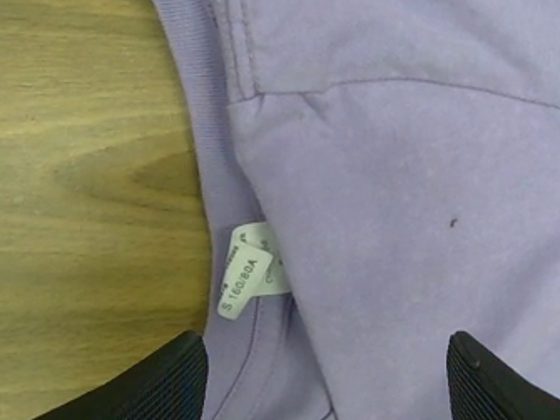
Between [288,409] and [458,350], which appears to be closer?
[458,350]

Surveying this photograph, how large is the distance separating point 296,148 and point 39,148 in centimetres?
7.8

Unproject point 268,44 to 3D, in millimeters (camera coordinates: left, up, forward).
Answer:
(3, 52, 215)

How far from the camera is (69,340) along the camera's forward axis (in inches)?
8.16

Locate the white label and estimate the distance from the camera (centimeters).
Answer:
[249,276], 21.7 centimeters

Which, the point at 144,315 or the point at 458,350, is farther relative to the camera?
the point at 144,315

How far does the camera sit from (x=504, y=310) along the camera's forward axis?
9.25 inches

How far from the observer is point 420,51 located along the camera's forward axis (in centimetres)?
22.5

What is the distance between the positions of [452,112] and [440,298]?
0.066 meters

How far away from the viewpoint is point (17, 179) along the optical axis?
0.667 ft

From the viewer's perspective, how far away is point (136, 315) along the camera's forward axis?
0.691 ft

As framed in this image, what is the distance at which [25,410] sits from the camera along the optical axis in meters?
0.206

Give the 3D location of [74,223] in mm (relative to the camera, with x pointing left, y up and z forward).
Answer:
(62, -5, 207)

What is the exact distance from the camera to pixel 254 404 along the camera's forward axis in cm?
21.9

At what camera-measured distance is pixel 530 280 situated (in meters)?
0.237

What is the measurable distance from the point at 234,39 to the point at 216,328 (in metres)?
0.092

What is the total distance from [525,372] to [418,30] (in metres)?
0.131
